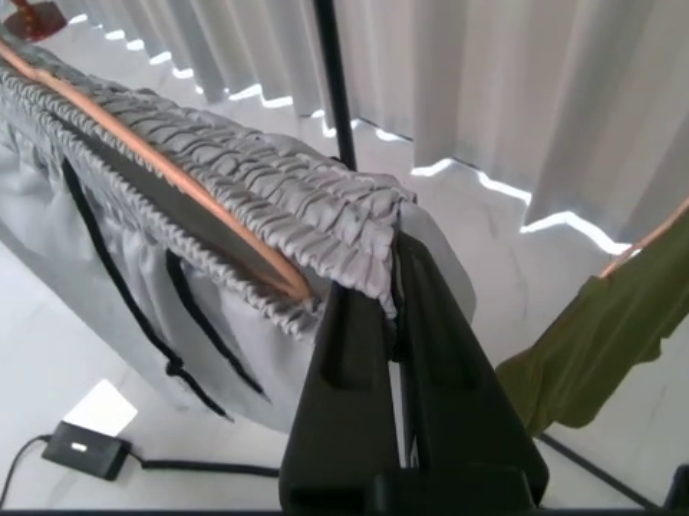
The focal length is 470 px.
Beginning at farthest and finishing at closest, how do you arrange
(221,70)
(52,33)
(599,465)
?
1. (52,33)
2. (221,70)
3. (599,465)

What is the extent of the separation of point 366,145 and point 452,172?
34.3 cm

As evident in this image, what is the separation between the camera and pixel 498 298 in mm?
1324

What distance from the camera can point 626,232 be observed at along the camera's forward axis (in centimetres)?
130.0

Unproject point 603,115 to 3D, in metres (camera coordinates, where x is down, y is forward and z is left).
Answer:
(-0.347, 1.117, -0.629)

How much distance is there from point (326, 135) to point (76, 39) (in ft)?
5.544

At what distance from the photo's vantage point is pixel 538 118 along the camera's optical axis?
125.9 cm

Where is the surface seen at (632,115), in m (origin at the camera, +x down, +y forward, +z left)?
(-0.333, 1.071, -0.670)

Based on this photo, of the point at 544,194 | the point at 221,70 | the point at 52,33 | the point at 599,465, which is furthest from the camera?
the point at 52,33

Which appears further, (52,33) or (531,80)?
(52,33)

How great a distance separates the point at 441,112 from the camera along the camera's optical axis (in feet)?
4.783

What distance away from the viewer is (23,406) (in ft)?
4.597

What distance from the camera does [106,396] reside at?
1.374m

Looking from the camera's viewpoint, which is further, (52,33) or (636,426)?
(52,33)

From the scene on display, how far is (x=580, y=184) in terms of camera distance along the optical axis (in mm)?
1314

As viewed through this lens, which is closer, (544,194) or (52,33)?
(544,194)

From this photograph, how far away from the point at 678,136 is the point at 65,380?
1.780 m

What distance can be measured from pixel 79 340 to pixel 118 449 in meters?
0.426

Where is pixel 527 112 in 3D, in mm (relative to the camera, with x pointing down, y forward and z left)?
(-399, 1264, -501)

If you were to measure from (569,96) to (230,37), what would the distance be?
1.315 meters

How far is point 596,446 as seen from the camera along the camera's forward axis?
1.086 meters

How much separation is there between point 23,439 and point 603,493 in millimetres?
1562

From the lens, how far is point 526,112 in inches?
49.92
